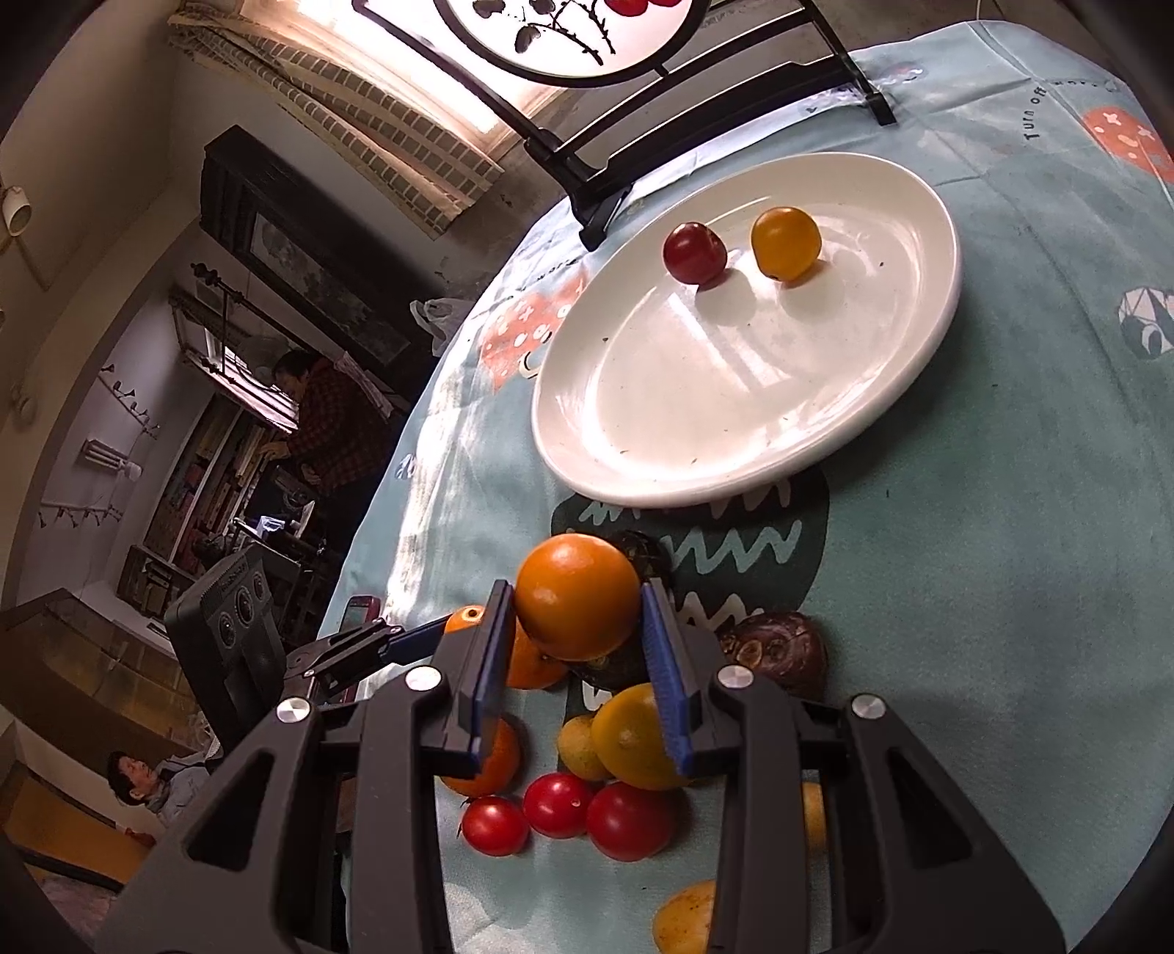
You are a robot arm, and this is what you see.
Set the gripper width for the small orange fruit located at x=577, y=594: how wide is it? A rough figure will do. -> 3 cm
Distance, the red cherry tomato located at x=629, y=823 to the white plate located at x=670, y=392? A rough figure will do. -> 20 cm
what is distance of the white plate to the camera
A rough figure will do. -> 23 cm
From the camera, how far is the red cherry tomato located at x=629, y=823? A rough figure will do. -> 11 cm
What's the camera's distance to the small orange fruit located at x=577, y=594? A rough figure will do. -> 11 cm
